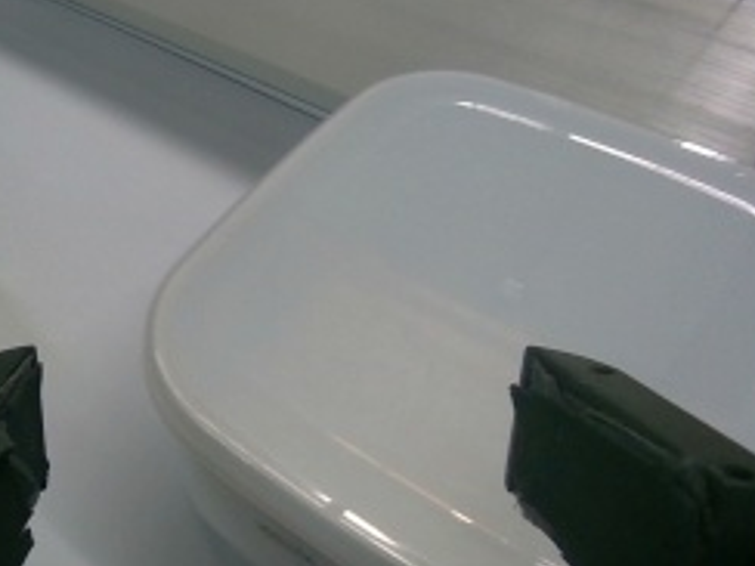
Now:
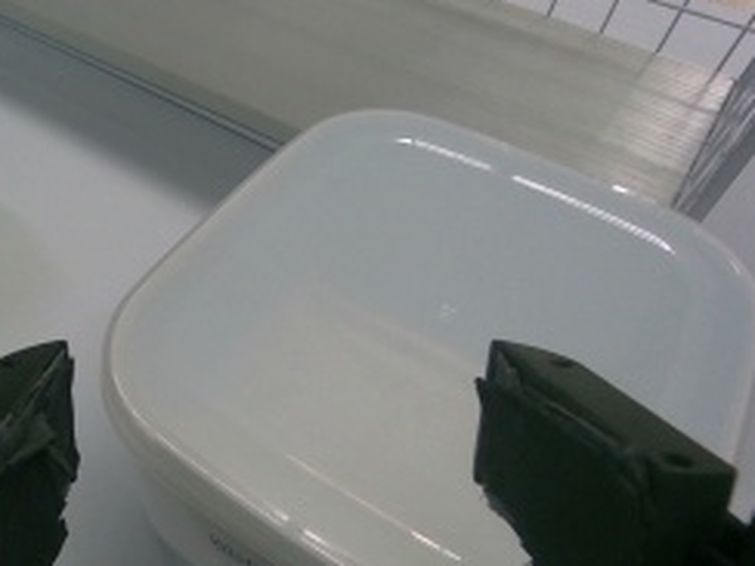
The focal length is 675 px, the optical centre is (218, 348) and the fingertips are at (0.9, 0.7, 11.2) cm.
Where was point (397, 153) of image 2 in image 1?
[454, 117]
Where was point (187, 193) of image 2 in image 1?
[232, 166]
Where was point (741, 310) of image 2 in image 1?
out of view
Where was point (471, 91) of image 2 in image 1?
[533, 48]
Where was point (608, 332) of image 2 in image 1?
[688, 307]
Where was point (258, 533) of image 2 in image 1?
[300, 517]
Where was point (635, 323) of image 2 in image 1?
[719, 296]
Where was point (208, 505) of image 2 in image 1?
[249, 487]
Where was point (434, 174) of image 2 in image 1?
[495, 140]
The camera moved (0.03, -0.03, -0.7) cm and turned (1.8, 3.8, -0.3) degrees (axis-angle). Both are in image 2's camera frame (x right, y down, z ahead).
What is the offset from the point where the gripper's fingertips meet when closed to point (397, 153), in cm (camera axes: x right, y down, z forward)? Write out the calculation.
Same point in image 1: (454, 117)
Lens distortion: small
With the camera's turn undone = (454, 117) rotated by (-1.8, -3.8, 0.3) degrees = (404, 146)
Shift in x = 404 - 397 = 7 px, too small to triangulate
Estimated depth ≈ 21.5 cm
Right of the camera = (x - centre x) · depth / focal length = (397 - 218) · 21.5 / 675 = 5.7 cm
Down from the camera = (y - centre y) · depth / focal length = (153 - 348) · 21.5 / 675 = -6.2 cm
Offset = (right, down, depth) - fingertips = (5.7, -6.2, 21.5) - (0.9, 0.7, 11.2) = (4.8, -6.9, 10.3) cm
Would the fingertips close on that exact spot? no
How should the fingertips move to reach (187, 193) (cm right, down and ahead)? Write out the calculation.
Same point in image 1: (232, 166)
Lens distortion: small
With the camera's turn undone = (232, 166) rotated by (-1.8, -3.8, 0.3) degrees = (188, 188)
Shift in y = 188 - 193 = -5 px, too small to triangulate
Estimated depth ≈ 26.1 cm
Right of the camera = (x - centre x) · depth / focal length = (187 - 218) · 26.1 / 675 = -1.2 cm
Down from the camera = (y - centre y) · depth / focal length = (193 - 348) · 26.1 / 675 = -6.0 cm
Offset = (right, down, depth) - fingertips = (-1.2, -6.0, 26.1) - (0.9, 0.7, 11.2) = (-2.1, -6.7, 14.9) cm
Would the fingertips close on that exact spot? no
